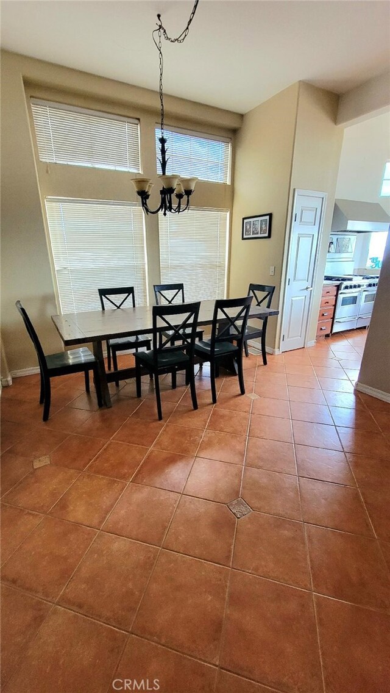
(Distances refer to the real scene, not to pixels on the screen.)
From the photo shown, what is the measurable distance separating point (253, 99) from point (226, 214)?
4.53ft

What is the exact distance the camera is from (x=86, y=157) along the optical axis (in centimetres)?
334

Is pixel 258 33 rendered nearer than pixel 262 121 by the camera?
Yes

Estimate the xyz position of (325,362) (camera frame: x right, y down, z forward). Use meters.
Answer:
(1.75, 0.22, 3.77)

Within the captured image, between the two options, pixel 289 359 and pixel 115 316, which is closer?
pixel 115 316

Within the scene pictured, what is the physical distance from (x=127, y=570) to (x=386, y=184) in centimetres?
702

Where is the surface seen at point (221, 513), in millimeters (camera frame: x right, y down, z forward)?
(152, 954, 1614)

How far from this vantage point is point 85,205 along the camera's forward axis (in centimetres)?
345

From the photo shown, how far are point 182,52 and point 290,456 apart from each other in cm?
371

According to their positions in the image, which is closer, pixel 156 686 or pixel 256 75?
pixel 156 686

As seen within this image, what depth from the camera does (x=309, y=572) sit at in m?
1.32

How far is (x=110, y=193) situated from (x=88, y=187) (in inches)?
10.2

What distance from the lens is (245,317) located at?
2.76 m

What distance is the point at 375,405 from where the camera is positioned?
8.91 ft

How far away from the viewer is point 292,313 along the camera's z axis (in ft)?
13.2

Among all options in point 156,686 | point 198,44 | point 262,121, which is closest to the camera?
point 156,686

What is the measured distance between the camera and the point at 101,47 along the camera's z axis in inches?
102

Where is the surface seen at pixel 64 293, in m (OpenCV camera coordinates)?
(-1.65, -0.67, 3.58)

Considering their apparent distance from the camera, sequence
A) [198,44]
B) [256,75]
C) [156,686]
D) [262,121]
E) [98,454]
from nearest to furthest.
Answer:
[156,686]
[98,454]
[198,44]
[256,75]
[262,121]

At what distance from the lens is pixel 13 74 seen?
2.70m

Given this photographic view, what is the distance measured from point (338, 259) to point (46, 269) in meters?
5.07

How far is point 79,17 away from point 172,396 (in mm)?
3276

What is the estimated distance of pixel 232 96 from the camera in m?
3.46
